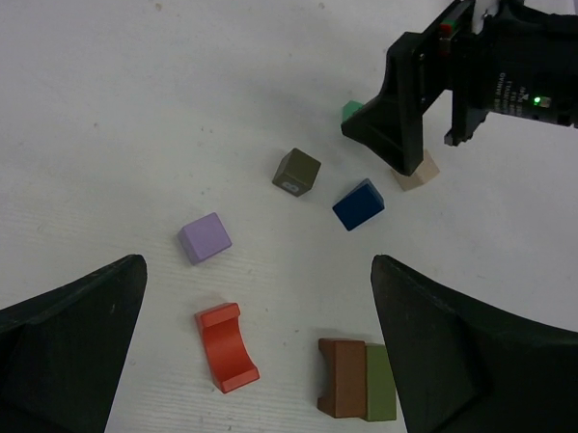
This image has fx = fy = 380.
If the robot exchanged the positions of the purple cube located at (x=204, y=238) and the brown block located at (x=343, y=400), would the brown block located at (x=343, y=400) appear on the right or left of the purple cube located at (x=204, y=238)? left
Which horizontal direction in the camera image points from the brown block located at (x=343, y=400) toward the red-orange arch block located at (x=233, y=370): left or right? left
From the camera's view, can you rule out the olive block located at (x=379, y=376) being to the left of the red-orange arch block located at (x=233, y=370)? yes
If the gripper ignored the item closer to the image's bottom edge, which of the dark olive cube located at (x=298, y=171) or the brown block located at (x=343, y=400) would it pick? the dark olive cube
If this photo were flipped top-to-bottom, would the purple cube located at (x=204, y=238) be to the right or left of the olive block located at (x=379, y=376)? left
